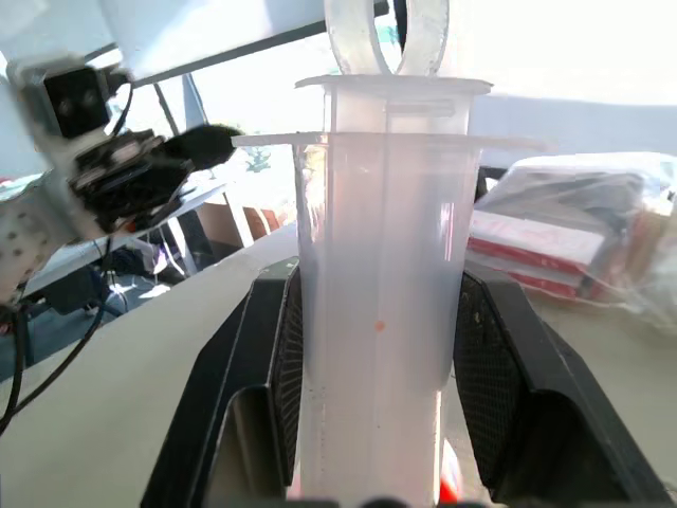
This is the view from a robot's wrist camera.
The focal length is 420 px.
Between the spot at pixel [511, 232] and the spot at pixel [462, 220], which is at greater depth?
the spot at pixel [511, 232]
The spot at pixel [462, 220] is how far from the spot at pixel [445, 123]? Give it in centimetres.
roughly 1.9 centimeters
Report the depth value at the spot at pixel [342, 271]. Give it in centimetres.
roughly 8.2 centimeters
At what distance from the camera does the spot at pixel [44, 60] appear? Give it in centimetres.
roughly 24.2 centimeters
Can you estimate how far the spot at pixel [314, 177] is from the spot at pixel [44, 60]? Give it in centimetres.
roughly 25.1 centimeters
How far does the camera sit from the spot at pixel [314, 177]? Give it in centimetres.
roughly 8.0 centimeters
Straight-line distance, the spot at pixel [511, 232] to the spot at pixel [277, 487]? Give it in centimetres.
roughly 47.9 centimeters
